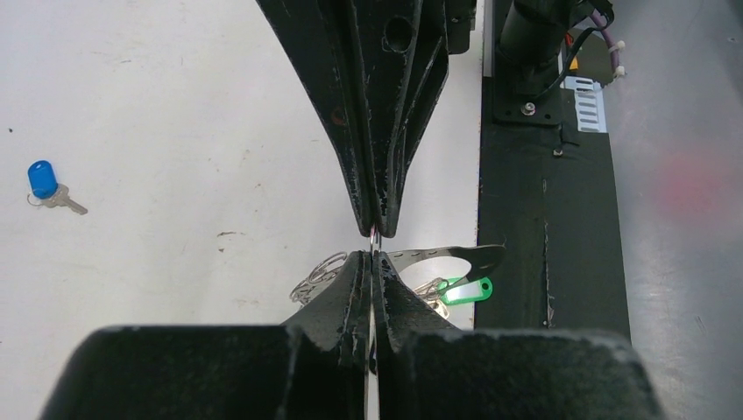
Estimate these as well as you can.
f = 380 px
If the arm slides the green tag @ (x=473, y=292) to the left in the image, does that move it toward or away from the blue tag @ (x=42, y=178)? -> Toward
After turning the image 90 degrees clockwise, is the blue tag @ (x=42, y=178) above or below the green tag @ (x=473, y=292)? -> Above
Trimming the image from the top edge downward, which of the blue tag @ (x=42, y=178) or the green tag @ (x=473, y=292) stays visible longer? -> The green tag
